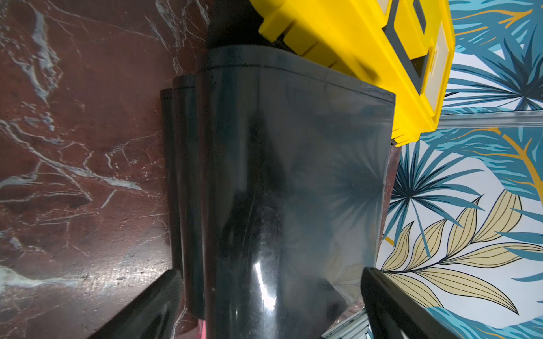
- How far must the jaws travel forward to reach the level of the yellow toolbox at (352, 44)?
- roughly 12.4cm
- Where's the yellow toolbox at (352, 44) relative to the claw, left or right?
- right
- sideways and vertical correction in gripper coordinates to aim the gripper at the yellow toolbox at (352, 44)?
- right 6.9cm, then up 10.3cm
